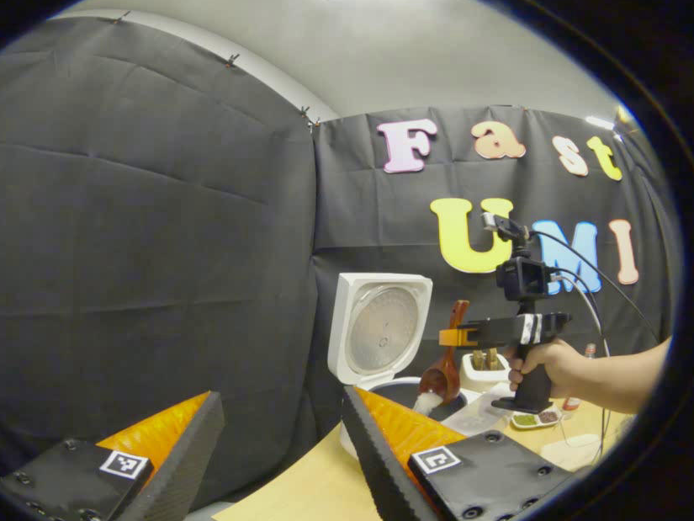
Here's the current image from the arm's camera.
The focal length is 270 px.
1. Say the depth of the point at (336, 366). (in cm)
51.2 centimetres.
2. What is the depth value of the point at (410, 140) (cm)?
119.2 centimetres.
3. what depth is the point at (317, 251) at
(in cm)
124.0 centimetres.
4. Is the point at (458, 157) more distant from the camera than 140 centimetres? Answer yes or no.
No.
